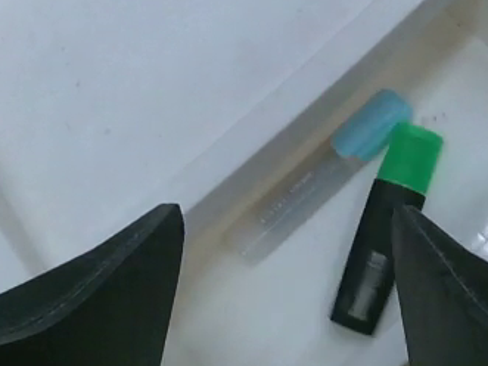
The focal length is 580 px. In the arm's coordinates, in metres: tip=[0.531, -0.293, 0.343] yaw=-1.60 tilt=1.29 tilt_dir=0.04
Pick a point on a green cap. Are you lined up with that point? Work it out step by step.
Green cap: at (410, 163)
Going straight down, the gripper lands at: (367, 297)
Error right in the image ≈ 0.024 m
Error up in the image ≈ 0.065 m
Image right, in the arm's axes = (cos(yaw), sin(yaw)) = (cos(-1.60), sin(-1.60)) = (-0.029, -1.000)
Image up, in the arm's axes = (-sin(yaw), cos(yaw)) = (1.000, -0.029)
Move = error right × image right + error up × image up = 0.024 × (-0.029, -1.000) + 0.065 × (1.000, -0.029) = (0.064, -0.026) m
New position = tip + move = (0.531, -0.293) + (0.064, -0.026) = (0.595, -0.319) m
Distance to move = √(0.064² + (-0.026)²) = 0.069 m
Lined up (within 0.02 m)? 0.069 ≥ 0.02, so no
